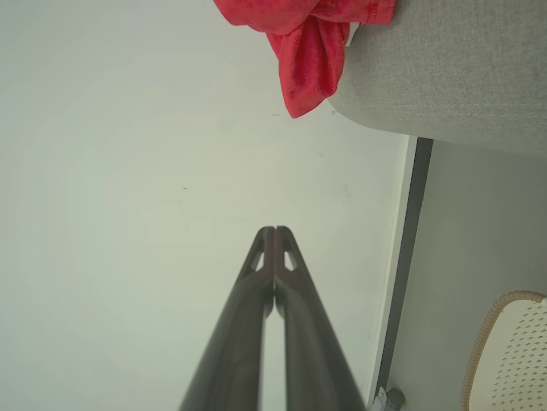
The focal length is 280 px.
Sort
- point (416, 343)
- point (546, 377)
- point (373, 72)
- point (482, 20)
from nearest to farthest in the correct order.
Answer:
point (482, 20) < point (373, 72) < point (546, 377) < point (416, 343)

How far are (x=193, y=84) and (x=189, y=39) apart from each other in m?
0.076

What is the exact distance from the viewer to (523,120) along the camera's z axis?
0.149 m

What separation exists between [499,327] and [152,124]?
68.5cm

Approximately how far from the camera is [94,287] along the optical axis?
0.700 metres

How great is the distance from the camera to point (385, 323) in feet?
2.748

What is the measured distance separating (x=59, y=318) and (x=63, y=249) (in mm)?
219

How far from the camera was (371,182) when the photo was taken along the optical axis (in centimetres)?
67.2

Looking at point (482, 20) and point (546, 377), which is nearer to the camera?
point (482, 20)

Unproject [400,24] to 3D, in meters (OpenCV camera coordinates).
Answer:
(0.090, -0.128, 0.201)

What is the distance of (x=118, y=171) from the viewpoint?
2.002 feet

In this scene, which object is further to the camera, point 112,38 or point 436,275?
point 436,275

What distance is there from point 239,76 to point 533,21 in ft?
1.698

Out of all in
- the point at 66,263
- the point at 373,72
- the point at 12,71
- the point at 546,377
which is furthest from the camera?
the point at 66,263

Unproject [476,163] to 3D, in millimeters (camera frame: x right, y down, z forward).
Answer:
(408, -85, 547)

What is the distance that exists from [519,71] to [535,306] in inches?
12.55

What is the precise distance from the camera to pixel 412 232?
730 millimetres

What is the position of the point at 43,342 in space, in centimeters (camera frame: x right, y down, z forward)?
(-63.5, 37.8, 75.1)

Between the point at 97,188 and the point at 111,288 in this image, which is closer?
the point at 97,188

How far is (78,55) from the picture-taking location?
1.735 feet

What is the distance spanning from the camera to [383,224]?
2.351 ft

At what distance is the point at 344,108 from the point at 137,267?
1.960ft

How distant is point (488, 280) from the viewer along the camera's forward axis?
0.524 m
